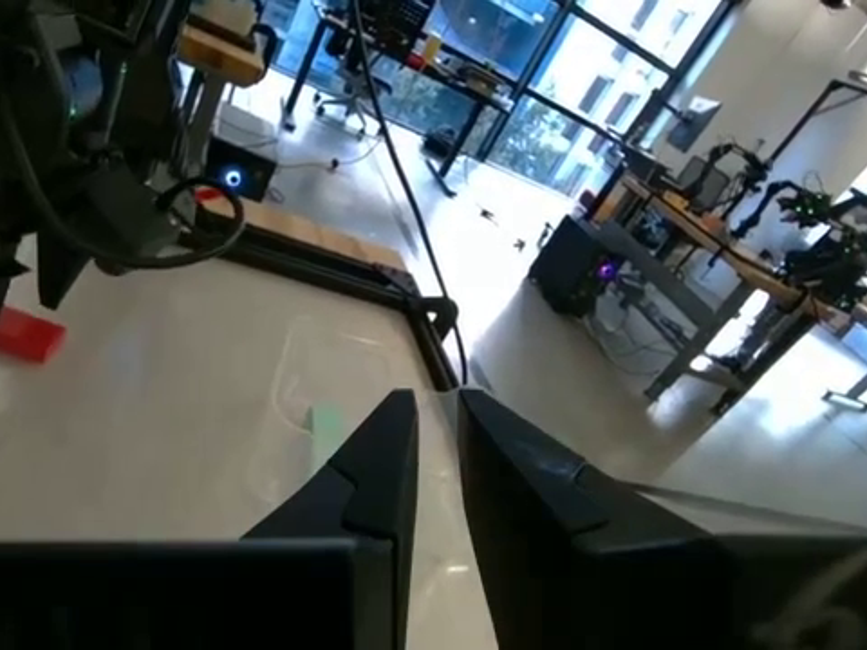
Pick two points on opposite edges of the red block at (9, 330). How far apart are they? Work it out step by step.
True size ≈ 3.5 cm
Opposite edges: (2, 353), (16, 309)
Size in pixels = √((16 - 2)² + (353 - 309)²) = 46 px
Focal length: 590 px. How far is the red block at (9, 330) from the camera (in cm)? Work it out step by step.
Depth = focal length × true size / size in pixels = 590 × 3.5 / 46 = 44.9 cm
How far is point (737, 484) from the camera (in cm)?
271.0
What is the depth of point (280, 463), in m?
0.450
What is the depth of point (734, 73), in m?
3.922
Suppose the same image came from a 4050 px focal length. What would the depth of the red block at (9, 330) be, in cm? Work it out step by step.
Depth = focal length × true size / size in pixels = 4050 × 3.5 / 46 = 308.2 cm
